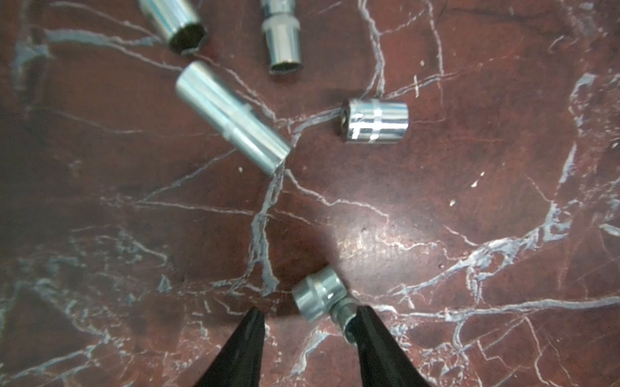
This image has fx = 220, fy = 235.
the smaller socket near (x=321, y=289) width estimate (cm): 2.4
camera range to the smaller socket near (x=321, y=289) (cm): 10.3
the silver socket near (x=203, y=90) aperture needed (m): 0.015
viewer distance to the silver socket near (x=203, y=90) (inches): 3.2
